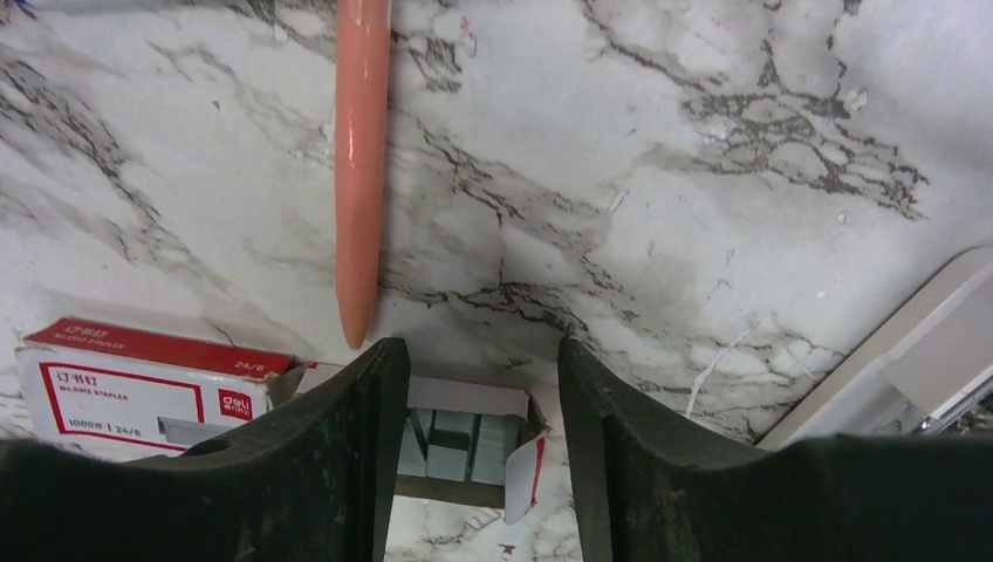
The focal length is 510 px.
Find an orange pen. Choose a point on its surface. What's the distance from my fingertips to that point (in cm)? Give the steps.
Where the fingertips would meet: pixel (481, 348), depth ~ 14.9 cm
Orange pen: pixel (353, 81), depth ~ 11.1 cm
Forward = object depth - fingertip depth = 11.1 - 14.9 = -3.8 cm
Right of the fingertips ~ -2.7 cm
Down from the fingertips ~ -6.3 cm
Straight-line distance = sqrt(forward**2 + right**2 + down**2) = sqrt((-3.8)**2 + (-2.7)**2 + (-6.3)**2) = 7.8 cm
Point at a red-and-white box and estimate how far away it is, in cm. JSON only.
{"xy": [132, 391], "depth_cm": 14.3}
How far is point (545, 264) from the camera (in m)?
0.139
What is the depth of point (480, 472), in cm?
15.3
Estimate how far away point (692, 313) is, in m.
0.145
